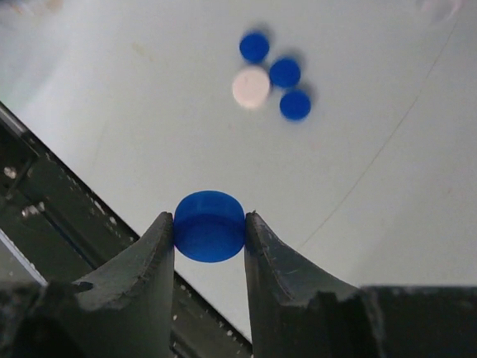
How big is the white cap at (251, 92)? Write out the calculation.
Real size ≈ 4.4 cm
Edge pixels: (251, 66), (251, 109)
Apparent size = 109 - 66 = 43 px
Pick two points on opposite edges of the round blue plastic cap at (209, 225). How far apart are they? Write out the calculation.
Real size ≈ 2.8 cm
Edge pixels: (209, 190), (209, 261)
Apparent size = 261 - 190 = 71 px
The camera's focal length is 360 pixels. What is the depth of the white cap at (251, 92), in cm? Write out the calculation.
Depth = focal length × real size / apparent size = 360 × 4.4 / 43 = 36.8 cm
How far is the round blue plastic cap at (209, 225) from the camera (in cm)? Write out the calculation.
Depth = focal length × real size / apparent size = 360 × 2.8 / 71 = 14.2 cm
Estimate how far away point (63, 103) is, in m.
0.44
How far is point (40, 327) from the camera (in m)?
0.04
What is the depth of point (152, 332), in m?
0.08
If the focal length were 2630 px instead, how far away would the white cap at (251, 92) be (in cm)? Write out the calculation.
Depth = focal length × real size / apparent size = 2630 × 4.4 / 43 = 269.1 cm
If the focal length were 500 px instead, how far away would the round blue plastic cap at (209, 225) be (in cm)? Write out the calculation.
Depth = focal length × real size / apparent size = 500 × 2.8 / 71 = 19.7 cm
